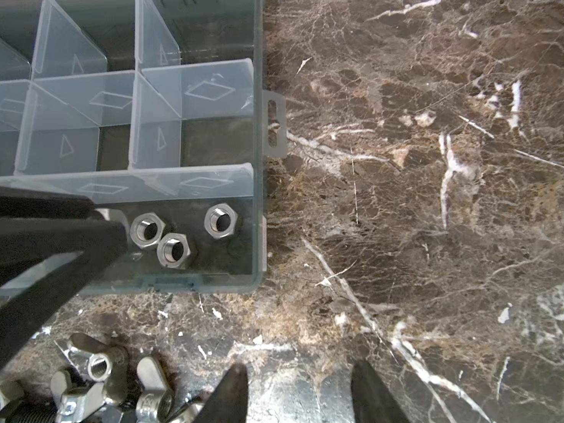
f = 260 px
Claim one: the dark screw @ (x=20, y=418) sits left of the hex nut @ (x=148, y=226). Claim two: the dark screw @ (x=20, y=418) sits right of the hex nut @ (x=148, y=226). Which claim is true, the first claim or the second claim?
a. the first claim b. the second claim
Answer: a
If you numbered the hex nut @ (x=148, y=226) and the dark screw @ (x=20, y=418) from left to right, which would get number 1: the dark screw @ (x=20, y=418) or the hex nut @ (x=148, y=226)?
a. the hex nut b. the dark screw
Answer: b
